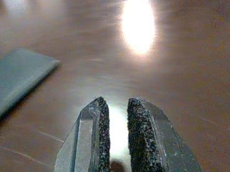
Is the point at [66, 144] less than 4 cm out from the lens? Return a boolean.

false

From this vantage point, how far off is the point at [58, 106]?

roughly 15.3 cm

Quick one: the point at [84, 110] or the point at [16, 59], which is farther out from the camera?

the point at [16, 59]

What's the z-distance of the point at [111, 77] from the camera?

roughly 16.7 cm

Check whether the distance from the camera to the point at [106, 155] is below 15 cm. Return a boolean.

true

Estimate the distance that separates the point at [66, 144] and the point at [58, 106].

roughly 8.0 cm

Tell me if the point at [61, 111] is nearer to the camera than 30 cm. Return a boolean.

true

